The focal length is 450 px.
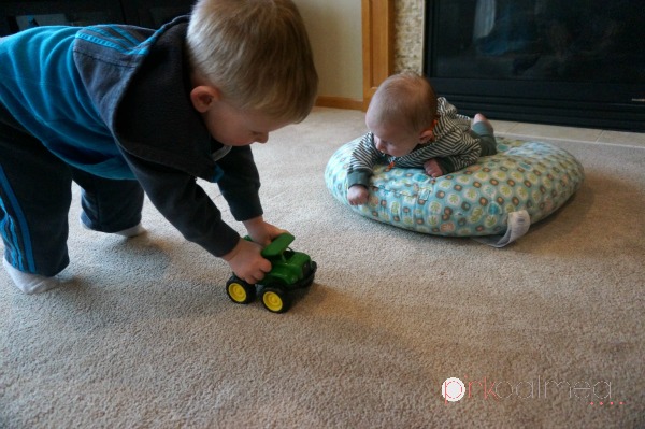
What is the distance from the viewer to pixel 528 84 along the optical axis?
2123 mm

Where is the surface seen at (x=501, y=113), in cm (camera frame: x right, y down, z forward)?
(89, -50, 223)

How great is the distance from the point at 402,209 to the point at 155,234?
27.1 inches

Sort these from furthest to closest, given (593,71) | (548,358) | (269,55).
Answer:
(593,71) → (548,358) → (269,55)

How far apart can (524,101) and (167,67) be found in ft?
6.35

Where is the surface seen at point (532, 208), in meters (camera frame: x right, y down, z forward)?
(0.53, -0.02, 1.13)

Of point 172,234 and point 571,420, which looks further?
point 172,234

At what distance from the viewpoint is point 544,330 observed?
830 mm

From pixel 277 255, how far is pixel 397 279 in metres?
0.28

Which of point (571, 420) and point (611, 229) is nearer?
point (571, 420)

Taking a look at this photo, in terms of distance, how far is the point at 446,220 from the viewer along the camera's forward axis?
3.68 feet

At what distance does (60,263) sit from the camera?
3.39 ft

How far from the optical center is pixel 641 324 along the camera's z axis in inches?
32.7

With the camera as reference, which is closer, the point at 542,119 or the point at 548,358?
the point at 548,358

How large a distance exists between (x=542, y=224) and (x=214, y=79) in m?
0.94

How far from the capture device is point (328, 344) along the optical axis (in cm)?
83

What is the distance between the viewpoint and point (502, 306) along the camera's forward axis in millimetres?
899

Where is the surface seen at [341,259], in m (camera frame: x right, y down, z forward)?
(0.05, 0.11, 1.10)

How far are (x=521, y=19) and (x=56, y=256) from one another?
2.10 meters

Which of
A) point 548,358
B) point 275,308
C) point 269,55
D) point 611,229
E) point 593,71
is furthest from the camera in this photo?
point 593,71

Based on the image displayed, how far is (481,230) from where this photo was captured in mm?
1118

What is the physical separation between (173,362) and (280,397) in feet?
0.71

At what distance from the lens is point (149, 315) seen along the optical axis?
36.9 inches
